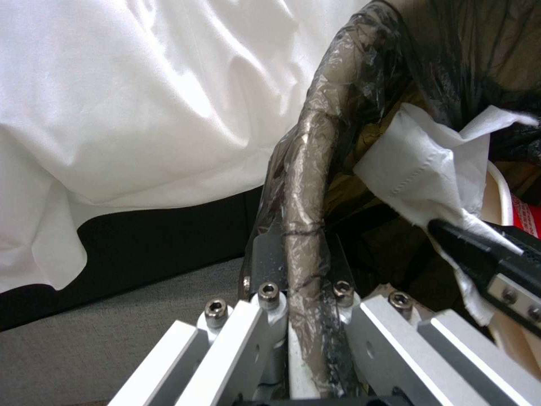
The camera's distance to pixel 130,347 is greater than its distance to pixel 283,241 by 345 mm.
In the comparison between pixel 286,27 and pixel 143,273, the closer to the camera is pixel 286,27.
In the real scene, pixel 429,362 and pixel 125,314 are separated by 460 mm, point to point.
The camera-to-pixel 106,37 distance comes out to 196 mm.
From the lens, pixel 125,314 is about 428 mm away.
